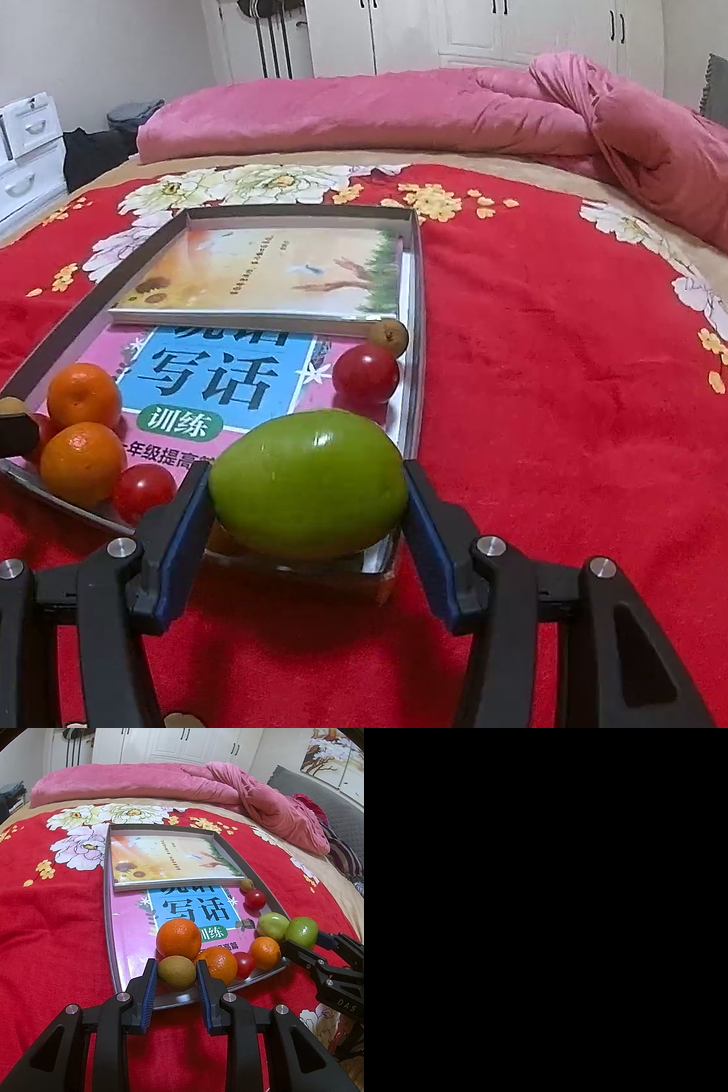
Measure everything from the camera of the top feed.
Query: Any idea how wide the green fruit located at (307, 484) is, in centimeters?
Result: roughly 5.2 centimeters
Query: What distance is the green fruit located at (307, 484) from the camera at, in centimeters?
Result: roughly 9.6 centimeters
